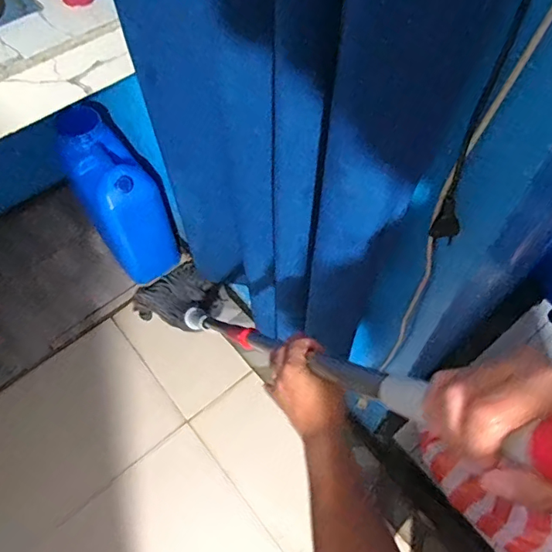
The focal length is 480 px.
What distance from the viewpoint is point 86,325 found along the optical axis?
4.804ft

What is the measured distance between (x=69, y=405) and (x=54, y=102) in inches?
36.72

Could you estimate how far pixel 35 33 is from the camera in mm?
811

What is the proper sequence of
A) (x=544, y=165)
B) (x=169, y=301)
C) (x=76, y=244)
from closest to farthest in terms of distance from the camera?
1. (x=544, y=165)
2. (x=169, y=301)
3. (x=76, y=244)

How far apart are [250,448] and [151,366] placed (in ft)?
1.240

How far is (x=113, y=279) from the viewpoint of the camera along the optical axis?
1.664 meters

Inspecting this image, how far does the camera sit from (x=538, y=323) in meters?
1.203

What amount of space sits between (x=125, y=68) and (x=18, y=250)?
0.901m

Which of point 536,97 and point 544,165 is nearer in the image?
point 536,97

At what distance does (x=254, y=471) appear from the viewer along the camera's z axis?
1245 mm

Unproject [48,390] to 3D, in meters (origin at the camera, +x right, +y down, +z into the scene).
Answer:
(-0.666, 0.333, 1.409)

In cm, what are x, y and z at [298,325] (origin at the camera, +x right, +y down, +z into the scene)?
(4.2, 9.4, 90.9)

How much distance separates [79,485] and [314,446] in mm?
1221

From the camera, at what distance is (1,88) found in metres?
0.770

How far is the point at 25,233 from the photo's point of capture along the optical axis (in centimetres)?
154.0

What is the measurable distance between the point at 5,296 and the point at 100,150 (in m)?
0.575

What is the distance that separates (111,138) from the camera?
4.234 feet

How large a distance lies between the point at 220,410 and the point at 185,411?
0.352 ft

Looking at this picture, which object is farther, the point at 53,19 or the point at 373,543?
the point at 53,19

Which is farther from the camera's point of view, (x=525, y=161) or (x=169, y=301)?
(x=169, y=301)

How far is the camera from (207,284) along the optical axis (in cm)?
144.2

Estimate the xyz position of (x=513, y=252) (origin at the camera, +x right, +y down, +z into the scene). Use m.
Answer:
(0.566, -0.056, 1.147)

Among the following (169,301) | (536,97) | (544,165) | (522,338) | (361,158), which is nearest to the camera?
(361,158)
